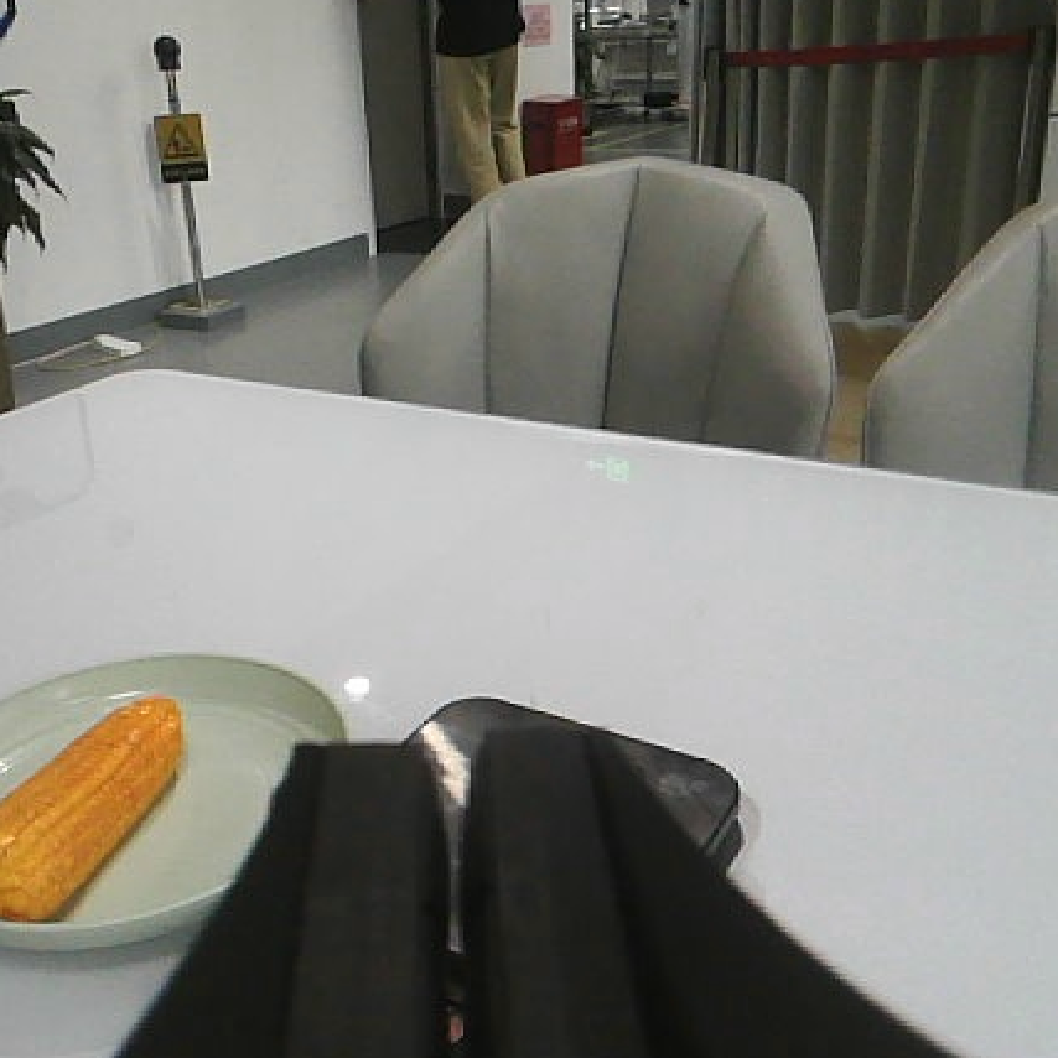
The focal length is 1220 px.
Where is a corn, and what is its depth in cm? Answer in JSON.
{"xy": [48, 836], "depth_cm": 46.8}
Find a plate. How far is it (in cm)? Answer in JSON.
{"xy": [246, 707], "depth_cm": 59.8}
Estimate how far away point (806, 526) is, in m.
0.796
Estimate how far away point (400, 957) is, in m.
0.085
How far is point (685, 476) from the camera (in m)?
0.891
